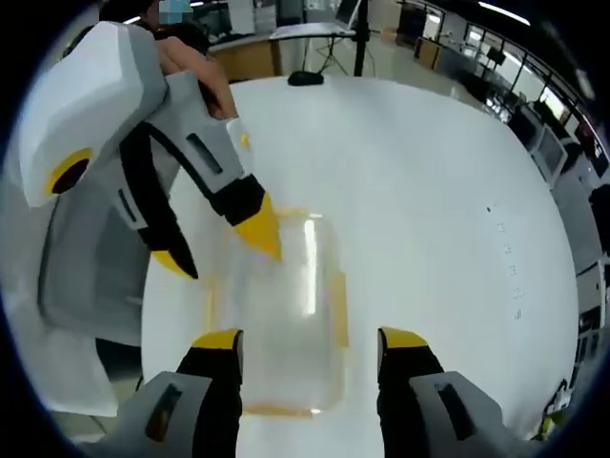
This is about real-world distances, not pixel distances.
Pixel (464, 122) lies at a distance from pixel (396, 264) of about 559 mm.
From the lens, pixel (206, 289) is about 222 mm away.
Judging by eye, pixel (396, 264) is 234 mm from the camera.
Between pixel (379, 201) and pixel (261, 352), the distance is 247 mm.
The distance between the lens and pixel (379, 201) is 272 mm.
The segment joining pixel (326, 117) and pixel (206, 289) has a length of 371 mm.
